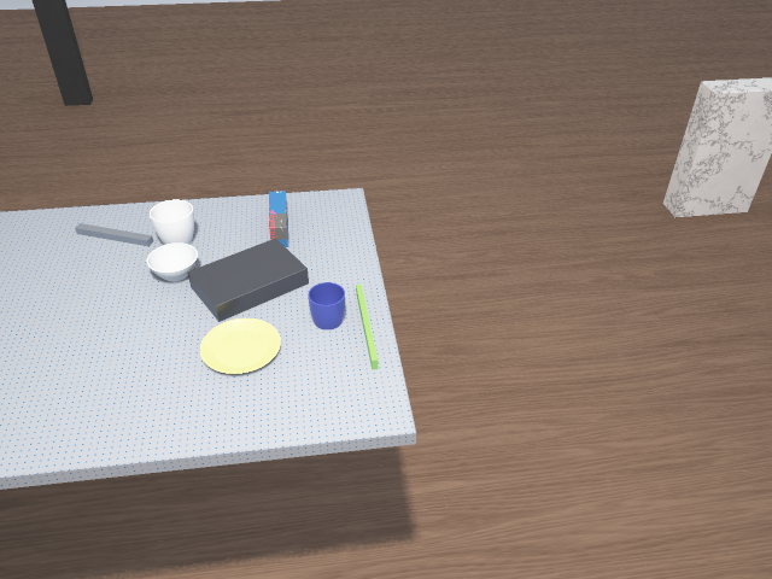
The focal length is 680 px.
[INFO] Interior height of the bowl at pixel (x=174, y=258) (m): 0.038m
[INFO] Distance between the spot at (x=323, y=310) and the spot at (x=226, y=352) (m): 0.177m
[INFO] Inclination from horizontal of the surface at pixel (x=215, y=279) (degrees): 0 degrees
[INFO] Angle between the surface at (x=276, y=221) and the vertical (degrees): 89 degrees
